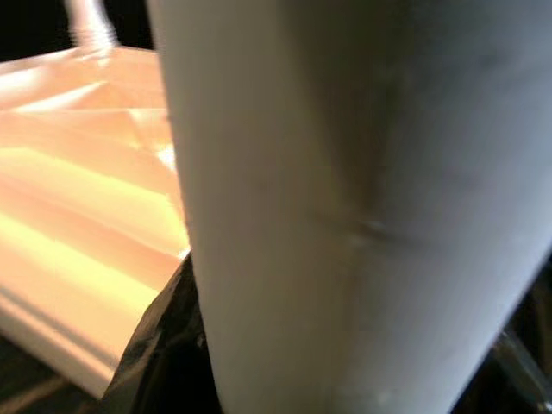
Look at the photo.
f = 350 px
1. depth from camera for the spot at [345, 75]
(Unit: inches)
1.7 inches.
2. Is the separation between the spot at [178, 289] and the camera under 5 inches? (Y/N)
Y.
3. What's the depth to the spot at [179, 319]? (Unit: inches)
2.4 inches.
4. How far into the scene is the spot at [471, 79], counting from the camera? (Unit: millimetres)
43 millimetres.
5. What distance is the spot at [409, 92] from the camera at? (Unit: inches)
1.7 inches.
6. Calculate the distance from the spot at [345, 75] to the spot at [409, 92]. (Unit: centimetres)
0.8 centimetres.
